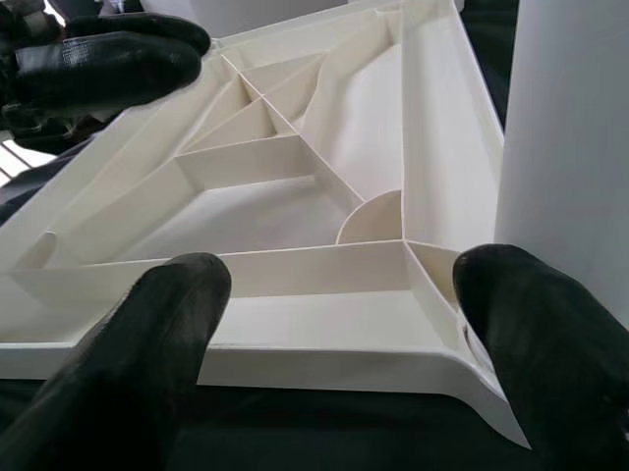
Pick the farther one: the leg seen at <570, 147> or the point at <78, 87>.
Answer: the point at <78, 87>
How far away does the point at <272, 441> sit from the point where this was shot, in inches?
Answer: approximately 5.1 inches
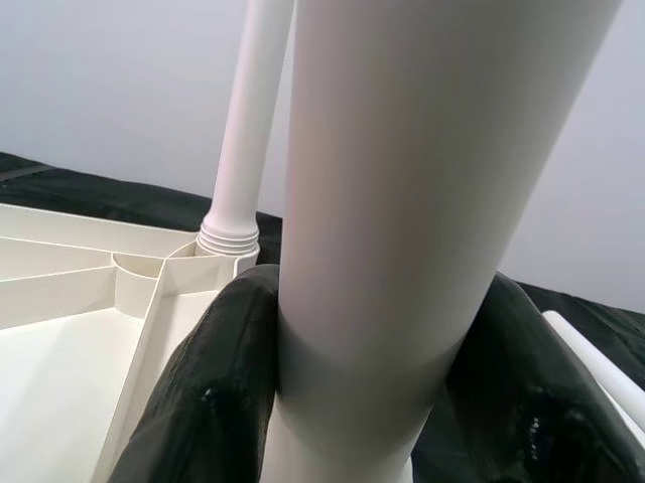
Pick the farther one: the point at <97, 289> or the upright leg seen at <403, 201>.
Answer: the point at <97, 289>
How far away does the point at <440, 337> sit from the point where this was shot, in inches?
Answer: approximately 2.5 inches
